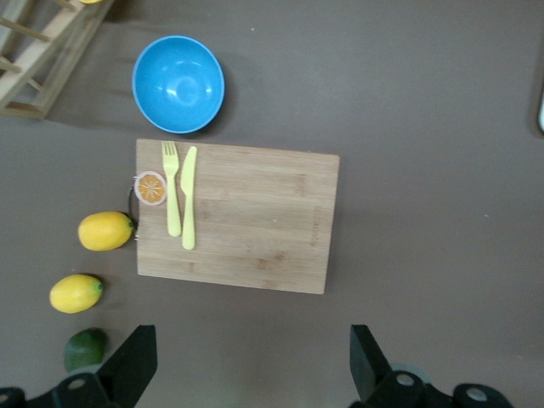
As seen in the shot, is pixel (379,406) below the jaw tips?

Yep.

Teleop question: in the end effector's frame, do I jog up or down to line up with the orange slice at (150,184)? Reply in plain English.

To aim directly at the orange slice at (150,184), the end effector must shift, in its own frame, up.

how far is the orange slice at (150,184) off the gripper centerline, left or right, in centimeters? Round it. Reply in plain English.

The left/right displacement of the orange slice at (150,184) relative to the tool tip is 20 centimeters left.

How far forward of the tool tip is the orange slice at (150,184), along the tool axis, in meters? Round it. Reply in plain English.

The fingertips would draw even with the orange slice at (150,184) after a forward move of 0.39 meters.

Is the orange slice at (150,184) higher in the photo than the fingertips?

Yep.

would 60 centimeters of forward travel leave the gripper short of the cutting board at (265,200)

nope

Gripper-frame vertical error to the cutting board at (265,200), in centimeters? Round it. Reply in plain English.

The gripper's vertical error to the cutting board at (265,200), expressed in its own frame, is 4 centimeters up.

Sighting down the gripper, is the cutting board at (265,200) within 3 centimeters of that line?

nope

